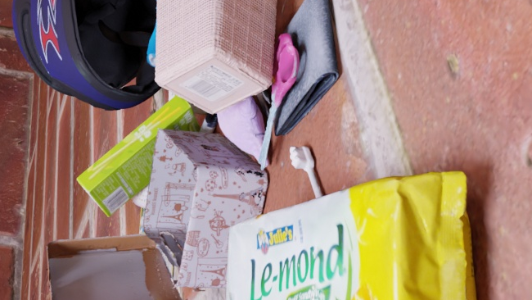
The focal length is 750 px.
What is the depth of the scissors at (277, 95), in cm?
69.7
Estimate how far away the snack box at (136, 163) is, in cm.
90.2
